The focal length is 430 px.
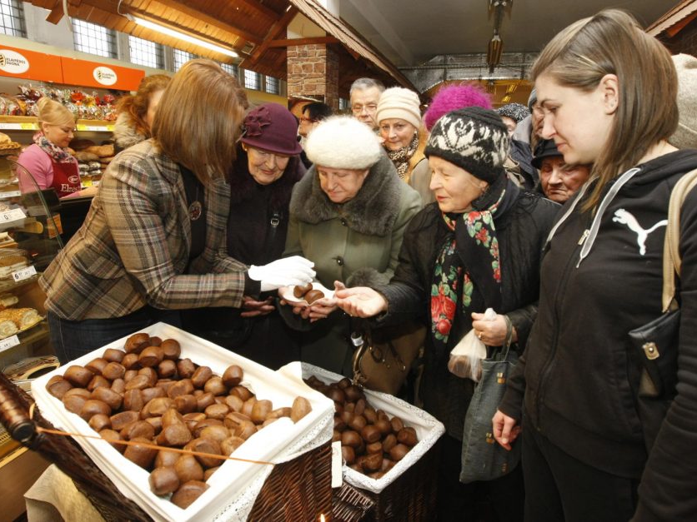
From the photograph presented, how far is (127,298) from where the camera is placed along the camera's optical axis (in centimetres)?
162

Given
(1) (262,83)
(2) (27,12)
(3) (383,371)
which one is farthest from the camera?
(1) (262,83)

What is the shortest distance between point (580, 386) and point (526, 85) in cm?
1402

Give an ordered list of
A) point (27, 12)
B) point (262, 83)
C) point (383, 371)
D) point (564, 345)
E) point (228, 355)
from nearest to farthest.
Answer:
point (564, 345) < point (228, 355) < point (383, 371) < point (27, 12) < point (262, 83)

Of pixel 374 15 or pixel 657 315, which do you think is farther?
pixel 374 15

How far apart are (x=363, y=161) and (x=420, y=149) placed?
999 millimetres

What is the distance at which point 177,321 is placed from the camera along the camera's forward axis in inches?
75.8

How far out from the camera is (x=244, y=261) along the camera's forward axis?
210 cm

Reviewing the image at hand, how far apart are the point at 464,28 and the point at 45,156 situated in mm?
8759

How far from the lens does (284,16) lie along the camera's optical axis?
6141mm

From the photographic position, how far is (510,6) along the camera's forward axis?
5.70 metres

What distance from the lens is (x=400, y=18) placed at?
873 cm

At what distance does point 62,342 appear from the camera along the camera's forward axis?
164 cm

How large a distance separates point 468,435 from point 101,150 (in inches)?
250

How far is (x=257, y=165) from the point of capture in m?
1.94

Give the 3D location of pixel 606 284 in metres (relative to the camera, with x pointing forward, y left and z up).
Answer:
(0.89, -0.53, -0.05)

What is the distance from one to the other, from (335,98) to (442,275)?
526 centimetres

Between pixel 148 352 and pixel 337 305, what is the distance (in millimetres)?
756

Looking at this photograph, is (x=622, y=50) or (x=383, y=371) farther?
(x=383, y=371)

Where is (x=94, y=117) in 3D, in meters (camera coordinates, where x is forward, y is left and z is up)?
(5.78, 3.42, 1.93)

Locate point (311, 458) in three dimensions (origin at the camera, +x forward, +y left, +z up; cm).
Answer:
(102, 9, -47)

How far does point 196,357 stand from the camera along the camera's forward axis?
4.45ft

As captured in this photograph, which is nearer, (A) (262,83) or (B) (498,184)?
(B) (498,184)
